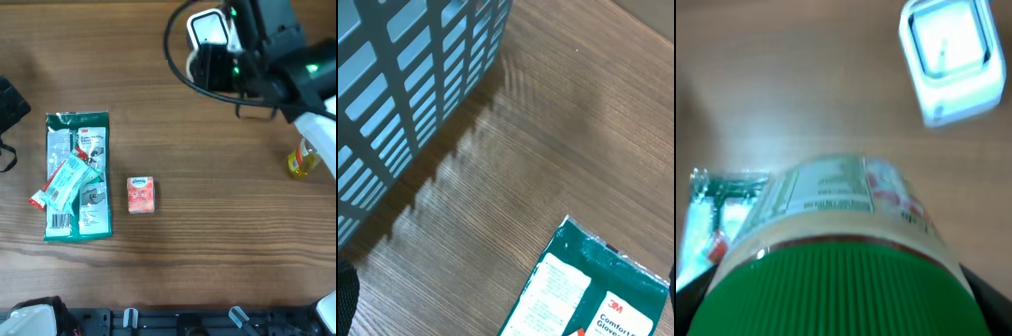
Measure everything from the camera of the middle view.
The grey slatted basket at pixel (356,112) — how far ahead of the fingertips along the approach axis? Use cm.
Answer:
7.6 centimeters.
Before grasping, in my camera's picture, do I need to go up or down to point straight at the grey slatted basket at pixel (356,112)?
Answer:
Up.
To center the gripper on the grey slatted basket at pixel (356,112), go left or right?
Answer:
Left.
